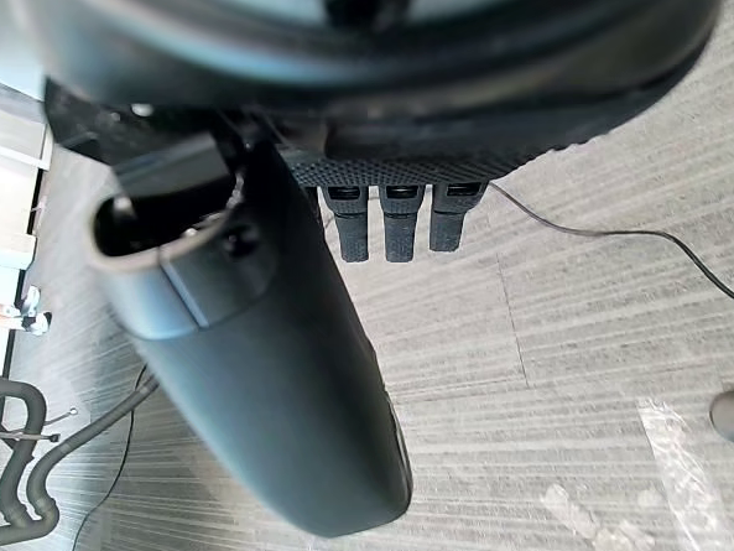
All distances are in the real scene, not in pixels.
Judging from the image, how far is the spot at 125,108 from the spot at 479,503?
Just about 0.713 metres.
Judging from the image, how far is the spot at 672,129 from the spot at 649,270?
Just about 0.207 metres.
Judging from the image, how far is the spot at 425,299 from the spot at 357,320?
Just about 0.672 metres.
